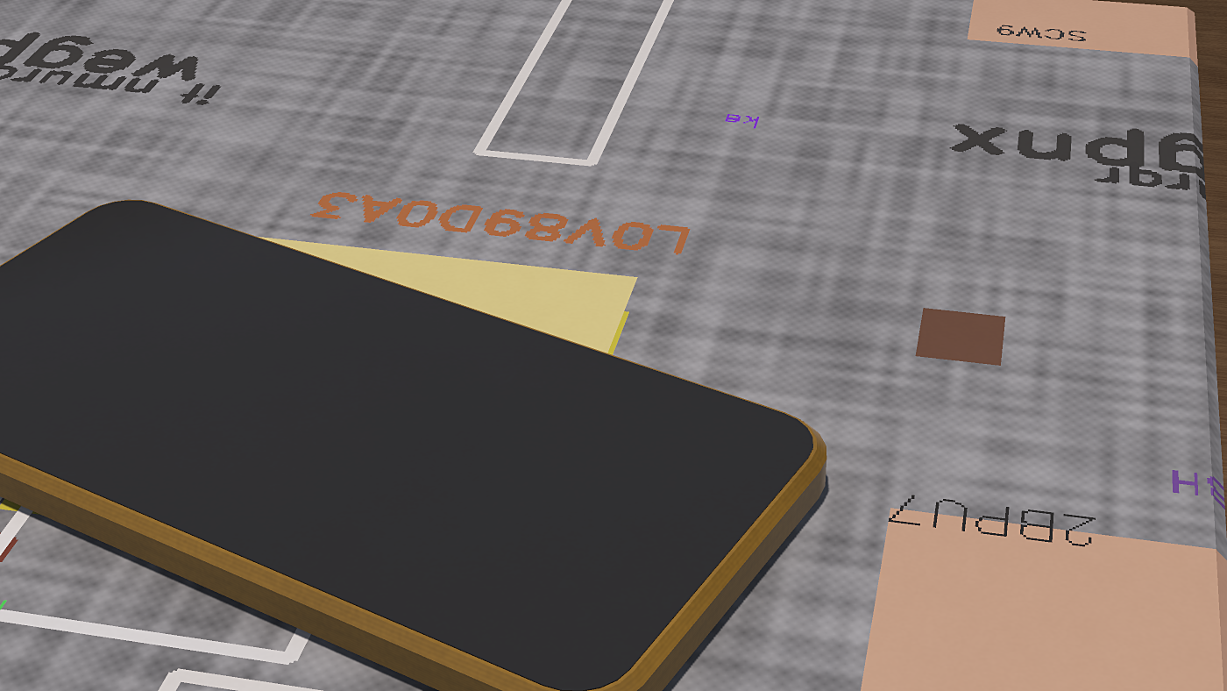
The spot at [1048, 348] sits 31.1 cm from the camera.
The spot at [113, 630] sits 25.9 cm from the camera.
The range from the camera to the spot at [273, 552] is 25.9 cm.
